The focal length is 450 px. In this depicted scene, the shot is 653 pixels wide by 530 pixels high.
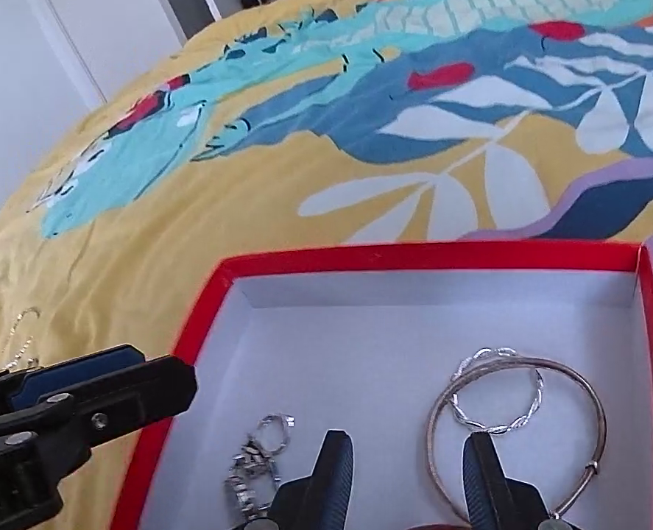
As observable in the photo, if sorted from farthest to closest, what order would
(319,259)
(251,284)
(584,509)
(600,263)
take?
(251,284) → (319,259) → (600,263) → (584,509)

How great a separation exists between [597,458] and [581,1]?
1.744ft

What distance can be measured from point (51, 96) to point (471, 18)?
2299 millimetres

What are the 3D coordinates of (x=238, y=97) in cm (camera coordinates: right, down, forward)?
(-11.8, -21.4, 54.7)

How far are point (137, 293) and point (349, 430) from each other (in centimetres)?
22.1

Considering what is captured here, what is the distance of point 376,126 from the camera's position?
336 mm

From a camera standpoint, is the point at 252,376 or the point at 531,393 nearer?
the point at 531,393

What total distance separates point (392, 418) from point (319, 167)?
201 mm

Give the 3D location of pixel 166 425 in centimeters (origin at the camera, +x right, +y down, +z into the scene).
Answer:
(-7.7, 7.1, 19.2)

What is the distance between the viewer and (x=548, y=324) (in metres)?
0.173

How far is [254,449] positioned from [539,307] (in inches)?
5.56

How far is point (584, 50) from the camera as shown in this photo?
1.067 ft

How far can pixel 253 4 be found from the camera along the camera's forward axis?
4.862 feet

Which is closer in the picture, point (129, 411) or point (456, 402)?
point (129, 411)

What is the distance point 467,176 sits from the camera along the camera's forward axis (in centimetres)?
25.7

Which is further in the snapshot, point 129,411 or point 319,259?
point 319,259

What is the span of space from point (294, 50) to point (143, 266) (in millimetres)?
415

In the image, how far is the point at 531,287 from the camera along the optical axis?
0.576 ft

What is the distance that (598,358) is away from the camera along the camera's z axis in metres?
0.153

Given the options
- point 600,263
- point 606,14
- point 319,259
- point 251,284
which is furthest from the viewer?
point 606,14

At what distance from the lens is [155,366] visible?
13.4 centimetres

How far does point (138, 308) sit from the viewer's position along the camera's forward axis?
1.037 ft

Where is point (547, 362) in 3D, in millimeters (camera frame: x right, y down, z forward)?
(87, 37, 161)
